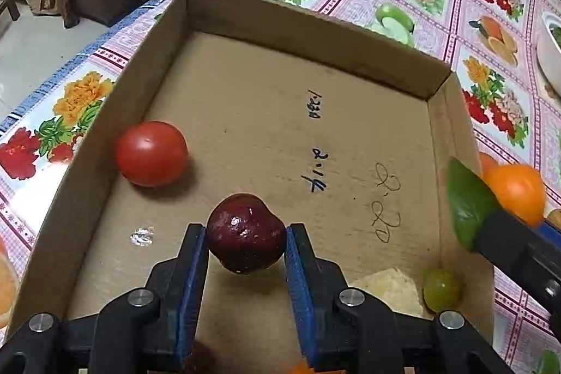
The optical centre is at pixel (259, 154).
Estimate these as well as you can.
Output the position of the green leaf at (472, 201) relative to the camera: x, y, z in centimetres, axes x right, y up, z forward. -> (8.4, -2.0, 10.3)
